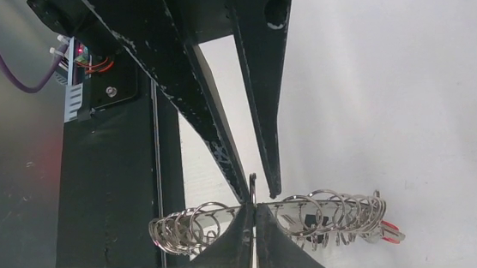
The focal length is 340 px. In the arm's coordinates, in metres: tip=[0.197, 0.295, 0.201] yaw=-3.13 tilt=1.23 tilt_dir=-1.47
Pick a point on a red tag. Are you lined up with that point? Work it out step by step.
Red tag: at (392, 236)
Spot straight below the gripper: (303, 254)
Offset right in the image ≈ 0.082 m
Offset up in the image ≈ 0.014 m
Image right, in the arm's axes = (cos(yaw), sin(yaw)) = (cos(-3.13), sin(-3.13)) = (-1.000, -0.012)
Image up, in the arm's axes = (-sin(yaw), cos(yaw)) = (0.012, -1.000)
Move = offset right * image right + offset up * image up = 0.082 * (-1.000, -0.012) + 0.014 * (0.012, -1.000) = (-0.082, -0.015) m
New position = tip + move = (0.197, 0.295) + (-0.082, -0.015) = (0.115, 0.280) m
Length of the move = sqrt((-0.082)^2 + (-0.015)^2) = 0.083 m
Lined up (within 0.02 m)? 0.083 >= 0.02, so no
